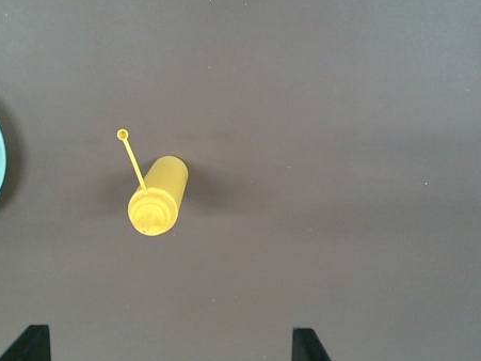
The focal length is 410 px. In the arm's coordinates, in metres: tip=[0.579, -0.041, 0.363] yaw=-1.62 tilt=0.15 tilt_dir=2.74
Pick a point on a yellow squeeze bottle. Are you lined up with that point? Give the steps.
Yellow squeeze bottle: at (155, 201)
Spot straight below the gripper: (205, 159)
Error right in the picture ≈ -0.041 m
Error up in the picture ≈ -0.010 m
Picture right, in the arm's axes = (cos(yaw), sin(yaw)) = (cos(-1.62), sin(-1.62)) = (-0.049, -0.999)
Picture up, in the arm's axes = (-sin(yaw), cos(yaw)) = (0.999, -0.049)
Move = error right × picture right + error up × picture up = -0.041 × (-0.049, -0.999) + (-0.010) × (0.999, -0.049) = (-0.008, 0.041) m
New position = tip + move = (0.579, -0.041) + (-0.008, 0.041) = (0.571, 0.000) m
Distance to move = √((-0.008)² + 0.041²) = 0.042 m
Lined up (within 0.02 m)? 0.042 ≥ 0.02, so no
